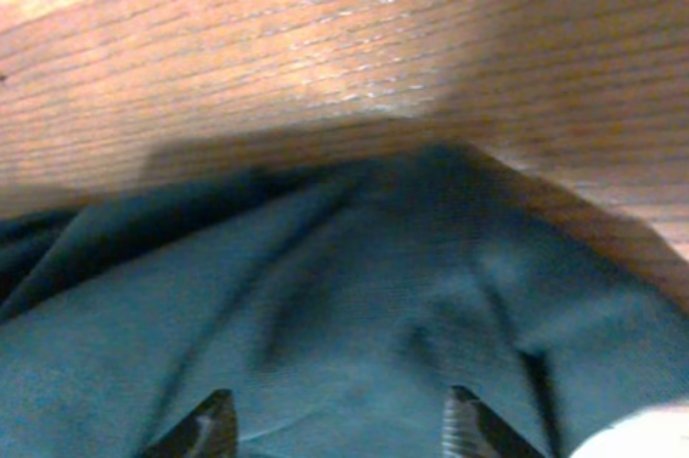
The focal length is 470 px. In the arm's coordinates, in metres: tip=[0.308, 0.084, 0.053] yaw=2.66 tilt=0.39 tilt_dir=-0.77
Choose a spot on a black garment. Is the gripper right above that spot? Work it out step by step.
Black garment: at (340, 288)
Spot straight below the gripper: (396, 328)
Error right in the image ~ -0.019 m
Error up in the image ~ 0.010 m
Image right, in the arm's axes = (cos(yaw), sin(yaw)) = (cos(2.66), sin(2.66)) = (-0.886, 0.463)
Image up, in the arm's axes = (-sin(yaw), cos(yaw)) = (-0.463, -0.886)
Move = error right * image right + error up * image up = -0.019 * (-0.886, 0.463) + 0.010 * (-0.463, -0.886) = (0.012, -0.018) m
Goal = tip + move = (0.308, 0.084) + (0.012, -0.018) = (0.320, 0.066) m
Distance to move = sqrt(0.012**2 + (-0.018)**2) = 0.022 m
Lined up (within 0.02 m)? 0.022 >= 0.02, so no
